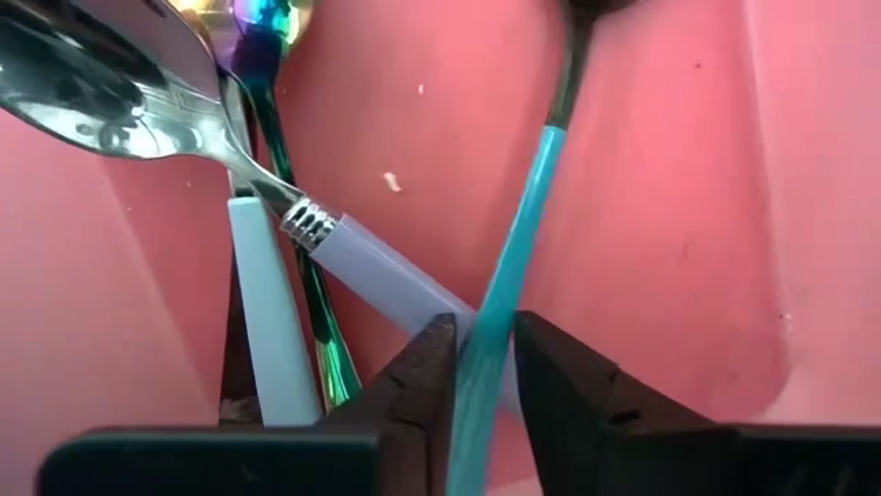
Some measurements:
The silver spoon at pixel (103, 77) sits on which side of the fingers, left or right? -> left
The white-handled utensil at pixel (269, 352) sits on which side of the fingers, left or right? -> left
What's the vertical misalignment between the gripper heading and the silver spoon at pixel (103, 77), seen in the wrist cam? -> 0.058 meters up
